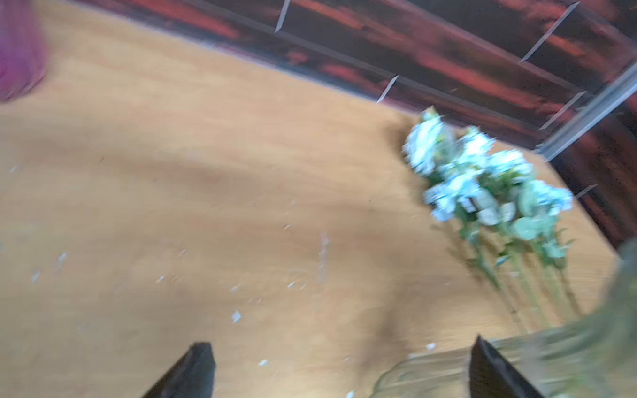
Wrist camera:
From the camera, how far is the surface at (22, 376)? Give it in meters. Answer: Roughly 0.194 m from the viewpoint.
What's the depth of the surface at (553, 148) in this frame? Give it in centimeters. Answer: Estimated at 75.9 cm.
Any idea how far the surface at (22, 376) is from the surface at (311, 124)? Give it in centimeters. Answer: ~35.4 cm
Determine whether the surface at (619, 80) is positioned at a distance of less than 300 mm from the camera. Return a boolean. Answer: False
